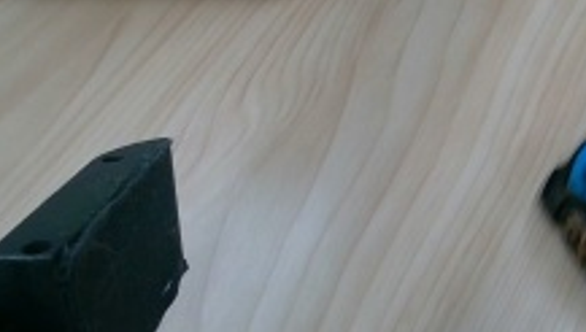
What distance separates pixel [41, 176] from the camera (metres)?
Close to 0.218 metres.
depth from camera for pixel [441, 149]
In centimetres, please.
20.7 centimetres.
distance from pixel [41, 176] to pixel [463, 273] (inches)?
About 6.0 inches apart.
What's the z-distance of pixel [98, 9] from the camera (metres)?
Close to 0.262 metres.
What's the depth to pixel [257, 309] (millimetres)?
Looks like 183 millimetres.
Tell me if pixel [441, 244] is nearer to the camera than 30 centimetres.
Yes.
